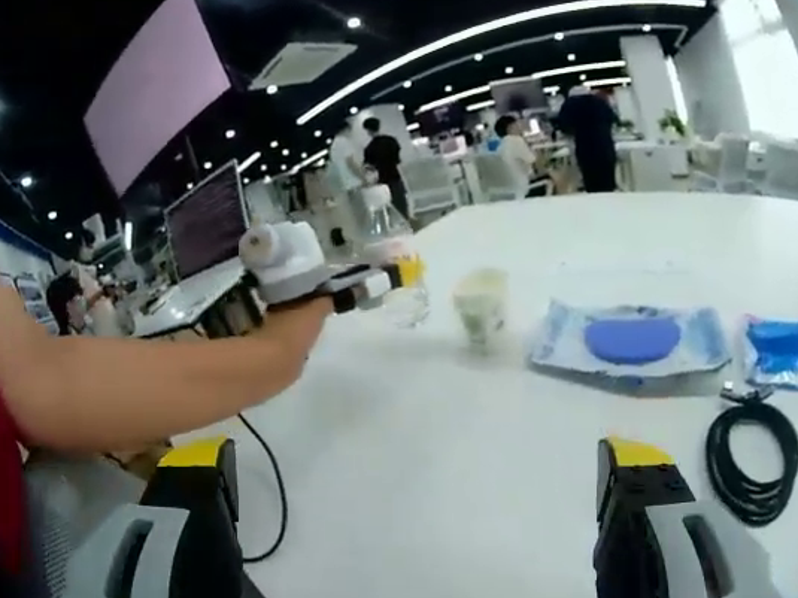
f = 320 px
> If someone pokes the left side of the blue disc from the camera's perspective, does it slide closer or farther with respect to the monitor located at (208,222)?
farther
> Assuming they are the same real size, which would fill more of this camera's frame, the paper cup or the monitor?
the paper cup
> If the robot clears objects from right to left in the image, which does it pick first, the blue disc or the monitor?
the blue disc
